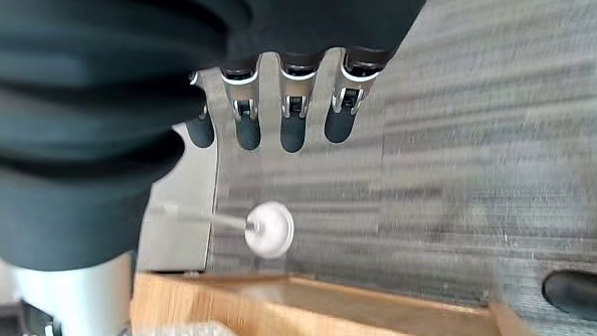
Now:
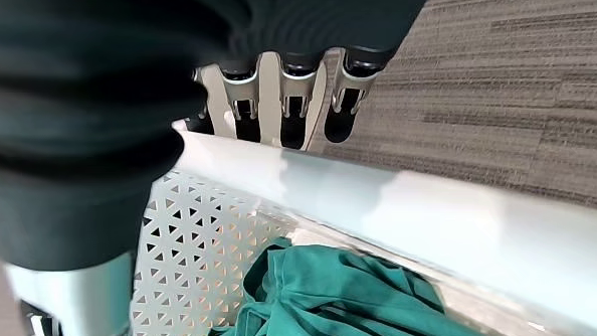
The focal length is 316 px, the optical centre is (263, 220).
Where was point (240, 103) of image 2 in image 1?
on the gripper
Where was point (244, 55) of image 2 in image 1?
on the gripper
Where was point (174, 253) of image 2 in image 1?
out of view
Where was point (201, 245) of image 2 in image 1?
hidden
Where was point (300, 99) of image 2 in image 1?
on the gripper
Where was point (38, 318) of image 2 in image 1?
on the gripper
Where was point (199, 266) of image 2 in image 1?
out of view
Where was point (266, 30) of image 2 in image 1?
on the gripper
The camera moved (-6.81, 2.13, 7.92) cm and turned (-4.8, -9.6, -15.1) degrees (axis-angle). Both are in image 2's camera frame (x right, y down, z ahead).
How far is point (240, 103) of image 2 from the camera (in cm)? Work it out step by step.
Match in image 1: it moves with the camera, so can't triangulate
Depth ≈ 13.9 cm
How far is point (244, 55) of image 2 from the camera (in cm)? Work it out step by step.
Match in image 1: it moves with the camera, so can't triangulate
Depth ≈ 7.2 cm
